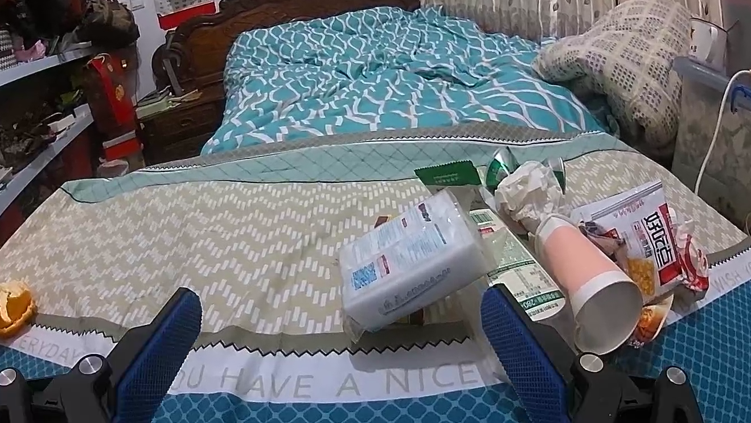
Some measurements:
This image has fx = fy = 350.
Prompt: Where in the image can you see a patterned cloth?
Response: (181,235)

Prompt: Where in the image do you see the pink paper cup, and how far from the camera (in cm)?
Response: (590,278), 15.8 cm

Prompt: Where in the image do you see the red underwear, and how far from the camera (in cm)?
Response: The camera can't see the red underwear from here.

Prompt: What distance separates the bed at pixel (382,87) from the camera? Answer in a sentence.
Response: In this image, the depth of the bed at pixel (382,87) is roughly 100.1 cm.

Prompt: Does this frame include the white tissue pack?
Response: yes

